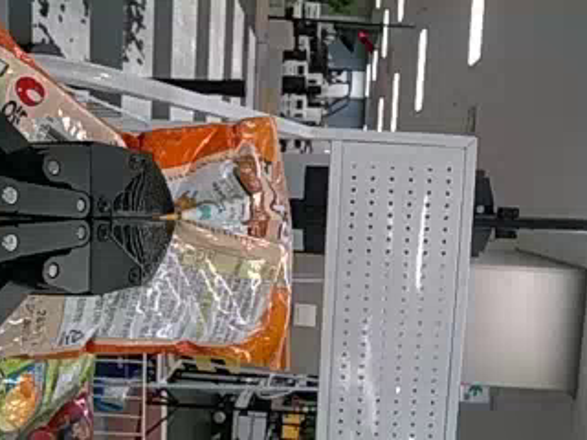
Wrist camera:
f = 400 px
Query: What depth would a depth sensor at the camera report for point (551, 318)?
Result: 215.8 cm
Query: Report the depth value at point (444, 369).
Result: 53.7 cm
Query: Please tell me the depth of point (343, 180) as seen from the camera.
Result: 54.7 cm
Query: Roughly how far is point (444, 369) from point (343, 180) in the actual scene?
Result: 29.4 cm
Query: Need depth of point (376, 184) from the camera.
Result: 54.7 cm
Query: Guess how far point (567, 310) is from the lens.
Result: 214.7 cm
